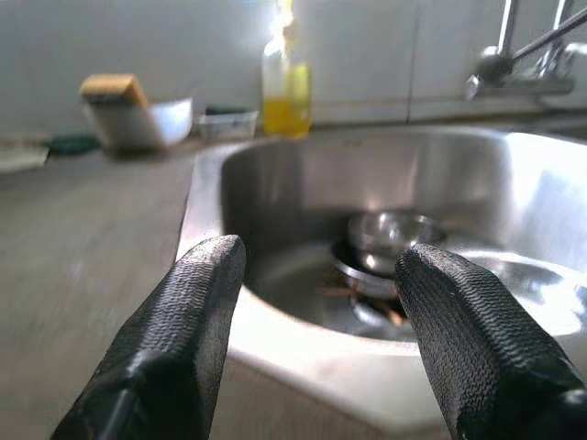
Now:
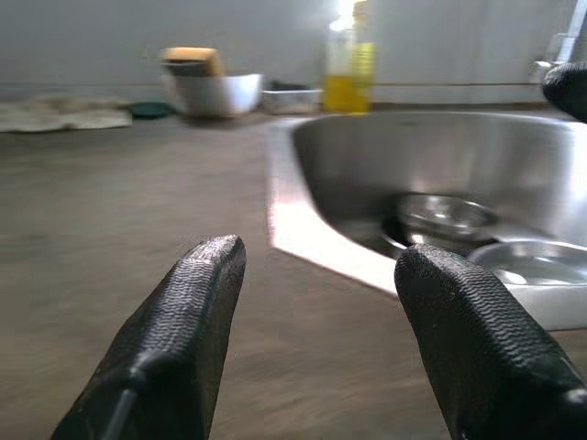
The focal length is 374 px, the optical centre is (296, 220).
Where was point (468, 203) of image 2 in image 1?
[417, 219]
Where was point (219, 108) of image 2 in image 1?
[146, 140]
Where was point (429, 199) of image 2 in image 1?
[379, 218]
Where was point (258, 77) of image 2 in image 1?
[187, 105]
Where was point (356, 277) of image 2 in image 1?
[252, 358]
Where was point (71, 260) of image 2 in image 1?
out of view
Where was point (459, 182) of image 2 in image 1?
[407, 199]
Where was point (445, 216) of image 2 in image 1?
[396, 235]
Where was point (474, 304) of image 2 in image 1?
on the gripper
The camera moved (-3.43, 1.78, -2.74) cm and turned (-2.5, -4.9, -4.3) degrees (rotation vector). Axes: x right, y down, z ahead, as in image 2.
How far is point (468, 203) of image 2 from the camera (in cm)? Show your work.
Match in image 1: (417, 219)
Lens distortion: small
Corrected for the turn = (417, 219) rotated by (2.5, 4.9, 4.3) degrees = (454, 213)
Disparity in x = 454 − 468 = -14 px
Pixels from centre = 454 − 296 = 158 px
Depth = (focal length × move right − pixels from centre × move ahead) ÷ disparity = (374 × (-3.43) − 158 × (-2.74)) ÷ (-14) = (-1282.82 − (-432.92)) ÷ (-14) = -849.9 ÷ (-14) = 60.7 cm
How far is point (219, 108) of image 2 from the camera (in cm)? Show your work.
Match in image 1: (146, 140)
Lens distortion: small
Corrected for the turn = (146, 140) rotated by (2.5, 4.9, 4.3) degrees = (187, 116)
Disparity in x = 187 − 219 = -32 px
Pixels from centre = 187 − 296 = -109 px
Depth = (focal length × move right − pixels from centre × move ahead) ÷ disparity = (374 × (-3.43) − (-109) × (-2.74)) ÷ (-32) = (-1282.82 − 298.66) ÷ (-32) = -1581.48 ÷ (-32) = 49.4 cm
